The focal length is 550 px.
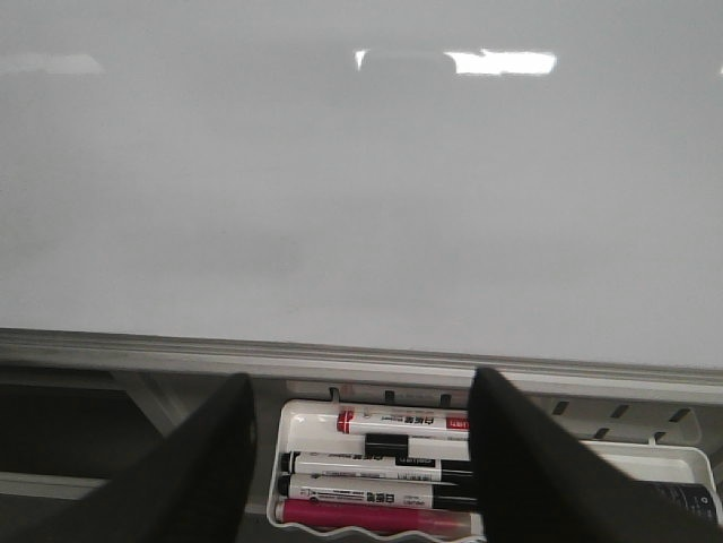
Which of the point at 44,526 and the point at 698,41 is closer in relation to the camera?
the point at 44,526

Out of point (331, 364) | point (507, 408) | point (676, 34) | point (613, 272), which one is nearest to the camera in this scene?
point (507, 408)

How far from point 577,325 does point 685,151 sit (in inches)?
3.49

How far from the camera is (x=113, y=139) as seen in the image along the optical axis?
0.253 meters

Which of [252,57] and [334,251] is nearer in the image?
[252,57]

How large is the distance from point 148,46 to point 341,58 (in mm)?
83

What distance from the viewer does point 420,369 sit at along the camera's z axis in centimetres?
27.4

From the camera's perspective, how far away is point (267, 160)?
9.83 inches

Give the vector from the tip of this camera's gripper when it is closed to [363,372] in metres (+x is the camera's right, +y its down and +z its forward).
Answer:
(-0.002, 0.024, 0.158)

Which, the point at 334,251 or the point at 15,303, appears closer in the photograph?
the point at 334,251

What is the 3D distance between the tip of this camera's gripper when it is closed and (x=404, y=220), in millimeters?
146

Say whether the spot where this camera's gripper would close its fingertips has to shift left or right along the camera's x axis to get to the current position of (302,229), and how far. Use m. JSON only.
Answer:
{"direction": "left", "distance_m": 0.031}

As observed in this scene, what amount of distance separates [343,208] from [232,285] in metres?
0.069

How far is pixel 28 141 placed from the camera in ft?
0.844

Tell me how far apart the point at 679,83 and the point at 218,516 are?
22.9cm

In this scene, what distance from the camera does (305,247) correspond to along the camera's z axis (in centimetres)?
26.3

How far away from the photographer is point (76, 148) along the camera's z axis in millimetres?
256

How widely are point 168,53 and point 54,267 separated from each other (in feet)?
0.404

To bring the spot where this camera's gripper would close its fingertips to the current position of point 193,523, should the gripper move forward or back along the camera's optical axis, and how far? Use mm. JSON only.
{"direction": "back", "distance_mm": 40}

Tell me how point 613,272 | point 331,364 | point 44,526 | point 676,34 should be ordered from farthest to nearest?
point 331,364 → point 613,272 → point 676,34 → point 44,526

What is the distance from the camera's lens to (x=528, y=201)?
0.245 m

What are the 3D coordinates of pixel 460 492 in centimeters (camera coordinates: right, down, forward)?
(6.5, 16.0, 38.3)

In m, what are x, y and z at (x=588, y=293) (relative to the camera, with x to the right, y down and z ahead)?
(0.103, 0.016, 0.258)

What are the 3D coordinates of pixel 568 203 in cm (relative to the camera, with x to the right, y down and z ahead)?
(8.9, -2.5, 24.4)

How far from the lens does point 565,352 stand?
0.270 meters

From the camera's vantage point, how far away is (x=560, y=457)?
0.081m

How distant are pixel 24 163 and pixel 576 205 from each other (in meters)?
0.254
